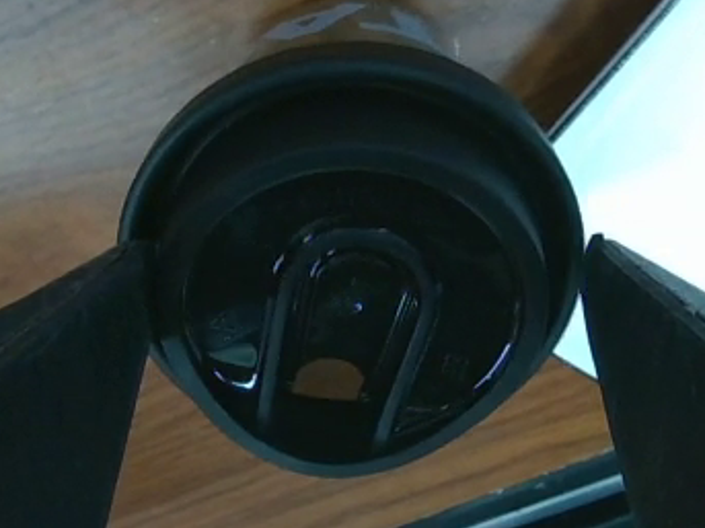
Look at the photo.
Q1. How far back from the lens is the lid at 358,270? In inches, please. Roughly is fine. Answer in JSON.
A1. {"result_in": 6}

